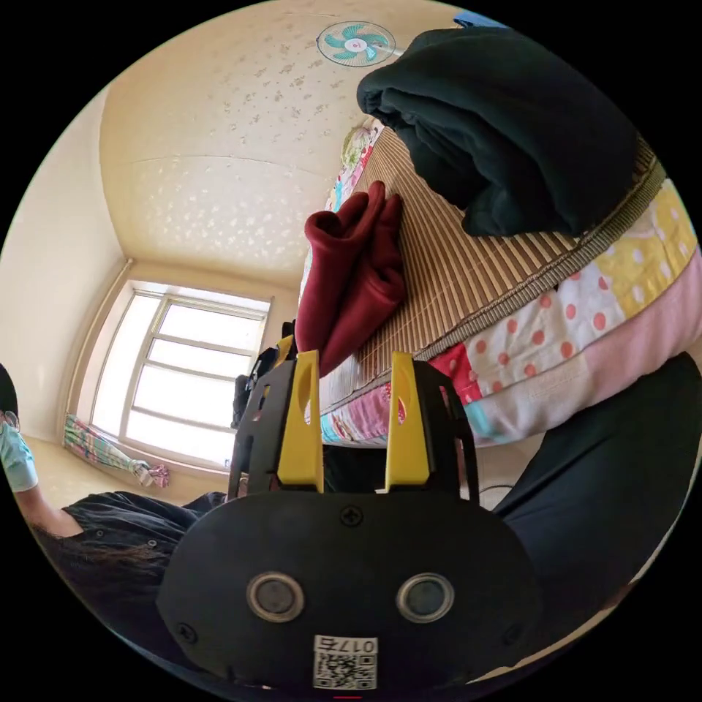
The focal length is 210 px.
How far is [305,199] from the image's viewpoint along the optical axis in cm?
145.0

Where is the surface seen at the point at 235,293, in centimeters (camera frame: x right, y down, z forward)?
(-131.2, -75.5, 209.6)

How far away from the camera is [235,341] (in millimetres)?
2164

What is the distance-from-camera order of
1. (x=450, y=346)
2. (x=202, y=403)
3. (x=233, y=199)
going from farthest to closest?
1. (x=202, y=403)
2. (x=233, y=199)
3. (x=450, y=346)

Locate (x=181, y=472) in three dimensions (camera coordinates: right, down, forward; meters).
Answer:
(-1.745, 1.169, 1.522)

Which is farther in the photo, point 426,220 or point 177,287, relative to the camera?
point 177,287

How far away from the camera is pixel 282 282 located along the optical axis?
236.6 cm

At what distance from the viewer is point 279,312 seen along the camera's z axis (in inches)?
88.85

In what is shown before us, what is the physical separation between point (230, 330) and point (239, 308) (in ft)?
0.940

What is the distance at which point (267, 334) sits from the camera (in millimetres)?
2150

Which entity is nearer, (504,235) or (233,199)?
(504,235)

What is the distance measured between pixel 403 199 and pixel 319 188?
157.6 cm

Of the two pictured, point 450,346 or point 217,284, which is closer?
point 450,346

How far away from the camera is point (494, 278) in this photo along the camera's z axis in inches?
5.67

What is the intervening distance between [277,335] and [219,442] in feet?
4.317

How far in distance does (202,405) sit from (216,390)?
231 millimetres

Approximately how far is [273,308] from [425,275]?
89.88 inches

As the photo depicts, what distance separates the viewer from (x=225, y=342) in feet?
6.968

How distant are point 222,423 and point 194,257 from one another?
1.953 metres

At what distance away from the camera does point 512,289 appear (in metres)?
0.127

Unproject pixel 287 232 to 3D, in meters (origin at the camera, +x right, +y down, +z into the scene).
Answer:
(-0.614, -1.250, 1.767)

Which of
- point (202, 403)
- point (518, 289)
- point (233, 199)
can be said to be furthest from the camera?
point (202, 403)

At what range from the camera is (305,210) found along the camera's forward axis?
1.550m
